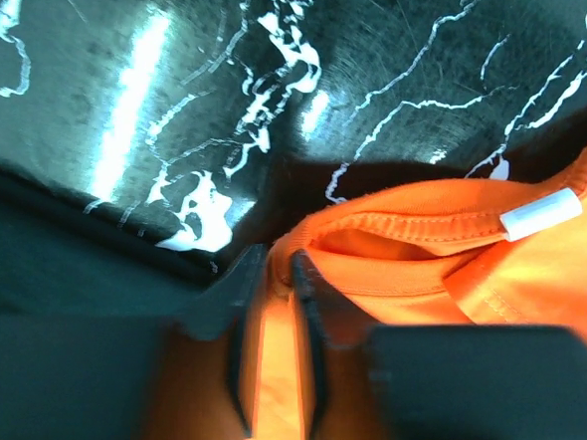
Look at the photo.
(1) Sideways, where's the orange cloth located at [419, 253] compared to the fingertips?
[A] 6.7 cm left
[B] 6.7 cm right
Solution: [B]
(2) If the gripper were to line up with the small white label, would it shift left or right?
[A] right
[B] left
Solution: [A]
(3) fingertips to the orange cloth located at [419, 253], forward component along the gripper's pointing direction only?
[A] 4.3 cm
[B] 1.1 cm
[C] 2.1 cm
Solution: [C]
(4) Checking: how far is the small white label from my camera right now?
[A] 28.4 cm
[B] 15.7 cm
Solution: [B]
